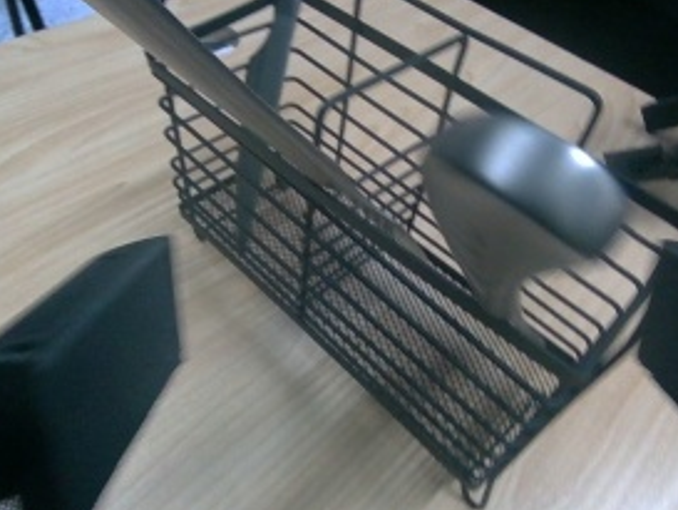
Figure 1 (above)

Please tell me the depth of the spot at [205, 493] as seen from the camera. ~229mm
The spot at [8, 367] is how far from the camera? ~60mm
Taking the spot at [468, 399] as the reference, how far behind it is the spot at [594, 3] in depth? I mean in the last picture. ~906mm
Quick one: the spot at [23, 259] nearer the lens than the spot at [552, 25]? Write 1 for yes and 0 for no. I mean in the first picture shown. 1
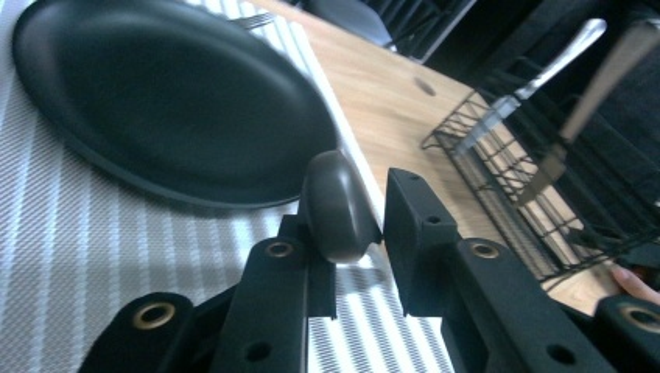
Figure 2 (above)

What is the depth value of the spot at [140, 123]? ~211mm
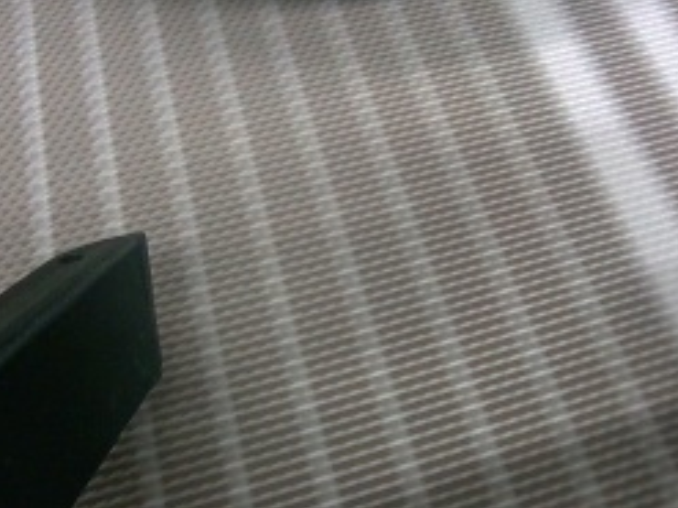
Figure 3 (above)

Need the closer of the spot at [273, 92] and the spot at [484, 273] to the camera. the spot at [484, 273]
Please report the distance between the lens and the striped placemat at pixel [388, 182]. ~139mm
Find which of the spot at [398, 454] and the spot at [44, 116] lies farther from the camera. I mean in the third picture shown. the spot at [44, 116]
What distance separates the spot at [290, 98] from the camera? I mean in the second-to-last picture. ~306mm
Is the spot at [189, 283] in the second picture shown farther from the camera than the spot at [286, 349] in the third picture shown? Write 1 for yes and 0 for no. 1
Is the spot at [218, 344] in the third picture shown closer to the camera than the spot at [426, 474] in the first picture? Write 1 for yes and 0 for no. 1
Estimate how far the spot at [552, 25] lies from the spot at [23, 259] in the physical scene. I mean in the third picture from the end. ~1296mm
